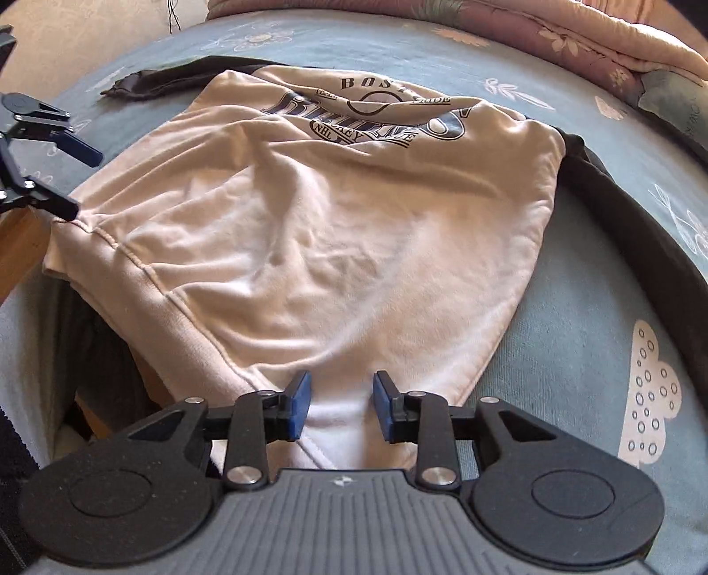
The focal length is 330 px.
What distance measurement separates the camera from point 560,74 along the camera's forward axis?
0.498 meters

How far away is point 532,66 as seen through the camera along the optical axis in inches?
19.50

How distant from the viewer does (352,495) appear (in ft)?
0.168

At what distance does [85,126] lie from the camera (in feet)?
1.268

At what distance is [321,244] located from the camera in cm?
21.0

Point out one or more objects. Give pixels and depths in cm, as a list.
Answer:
- hem [151,320]: 18.0 cm

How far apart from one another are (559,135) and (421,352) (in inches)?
9.22

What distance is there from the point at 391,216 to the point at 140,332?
186mm

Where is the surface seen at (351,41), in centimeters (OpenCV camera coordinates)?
(1.7, -51.1, 49.2)

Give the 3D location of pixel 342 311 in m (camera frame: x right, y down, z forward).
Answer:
(0.000, 0.004, 0.189)

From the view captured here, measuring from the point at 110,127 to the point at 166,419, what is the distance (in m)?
0.518

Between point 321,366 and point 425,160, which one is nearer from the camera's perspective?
point 321,366

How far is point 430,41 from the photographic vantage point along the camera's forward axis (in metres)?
0.521

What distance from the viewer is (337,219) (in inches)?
8.73

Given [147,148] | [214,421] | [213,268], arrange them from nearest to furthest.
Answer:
[214,421], [213,268], [147,148]

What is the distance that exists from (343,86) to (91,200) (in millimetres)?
299

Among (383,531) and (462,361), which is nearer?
(383,531)

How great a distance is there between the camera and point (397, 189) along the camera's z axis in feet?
0.774
